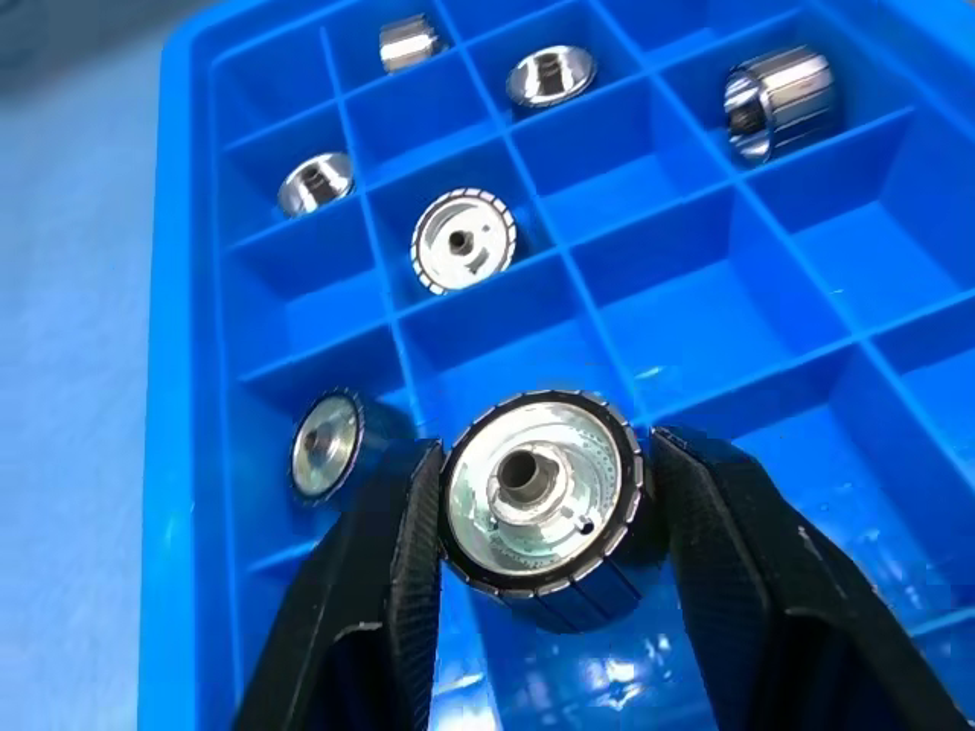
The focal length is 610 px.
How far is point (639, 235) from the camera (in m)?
0.165
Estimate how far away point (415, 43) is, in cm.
21.9
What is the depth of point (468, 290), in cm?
16.6
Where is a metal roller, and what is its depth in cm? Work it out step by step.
Location: (546, 498)
Endpoints: (540, 392), (550, 630)
Size in pixels = √((550 − 540)² + (630 − 392)²) = 238 px
Real size ≈ 4.2 cm
Distance = focal length × real size ÷ size in pixels = 610 × 4.2 ÷ 238 = 10.8 cm
